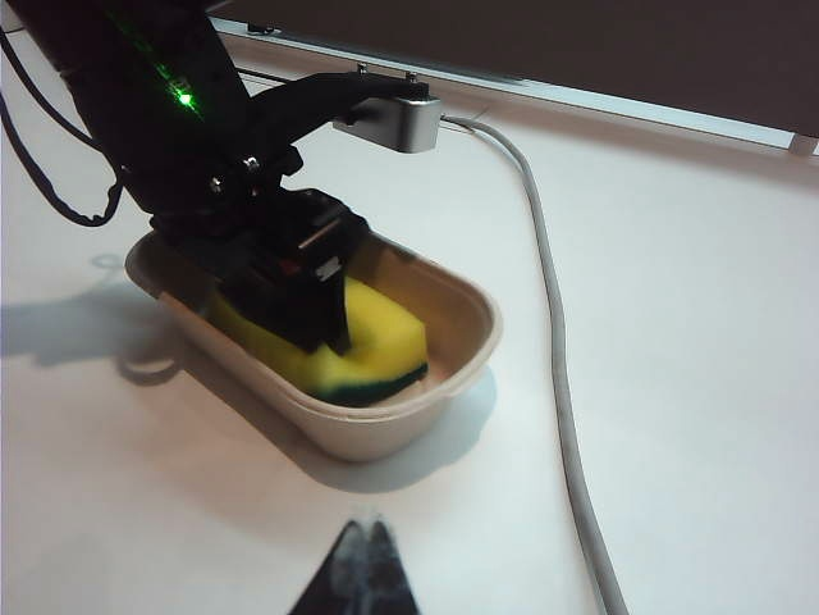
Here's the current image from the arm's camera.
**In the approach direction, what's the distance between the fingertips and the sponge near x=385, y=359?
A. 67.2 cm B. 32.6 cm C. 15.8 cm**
C

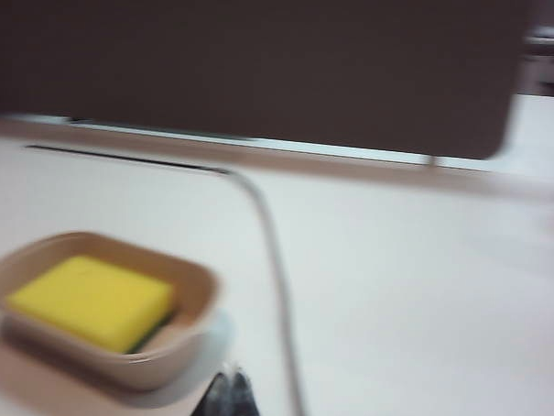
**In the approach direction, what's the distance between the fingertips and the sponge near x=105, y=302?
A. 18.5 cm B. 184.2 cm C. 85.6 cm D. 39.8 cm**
A

